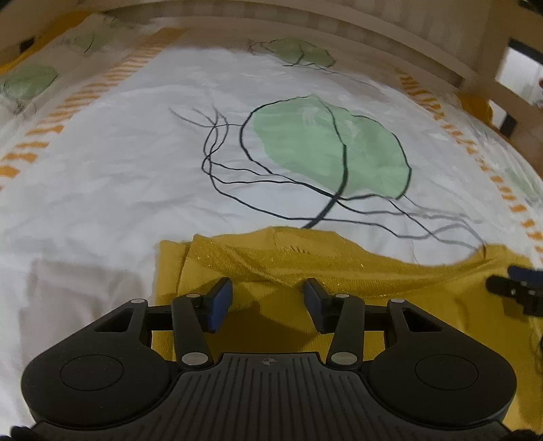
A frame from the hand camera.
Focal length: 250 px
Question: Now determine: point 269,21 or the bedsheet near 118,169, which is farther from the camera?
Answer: point 269,21

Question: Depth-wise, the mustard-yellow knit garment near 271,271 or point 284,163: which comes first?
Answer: mustard-yellow knit garment near 271,271

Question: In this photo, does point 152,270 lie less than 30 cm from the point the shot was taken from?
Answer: Yes

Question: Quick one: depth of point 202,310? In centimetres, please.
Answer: 10.0

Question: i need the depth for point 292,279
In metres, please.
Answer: 0.151

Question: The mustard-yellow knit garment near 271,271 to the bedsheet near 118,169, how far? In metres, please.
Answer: 0.176

